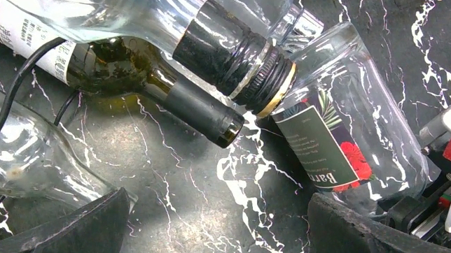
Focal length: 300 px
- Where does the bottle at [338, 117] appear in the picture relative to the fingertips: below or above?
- Above
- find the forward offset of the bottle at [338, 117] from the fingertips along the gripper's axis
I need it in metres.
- Approx. 0.084 m
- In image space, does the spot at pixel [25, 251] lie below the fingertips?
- Yes
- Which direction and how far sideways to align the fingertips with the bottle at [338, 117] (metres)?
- Right by 0.088 m
